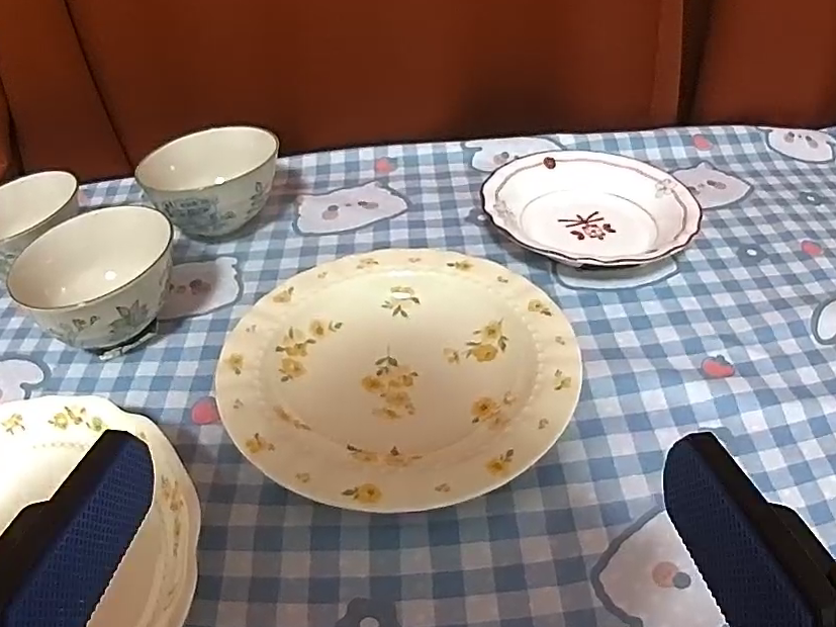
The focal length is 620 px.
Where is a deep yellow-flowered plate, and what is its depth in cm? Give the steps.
Pixel: (401, 377)
Endpoints: (215, 380), (580, 380)
Size in the image = 580 − 215 = 365 px
Physical size ≈ 20.2 cm
Depth = focal length × physical size / size in the image = 620 × 20.2 / 365 = 34.3 cm
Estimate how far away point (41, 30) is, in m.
0.507
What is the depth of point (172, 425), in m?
0.353
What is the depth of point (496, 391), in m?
0.347
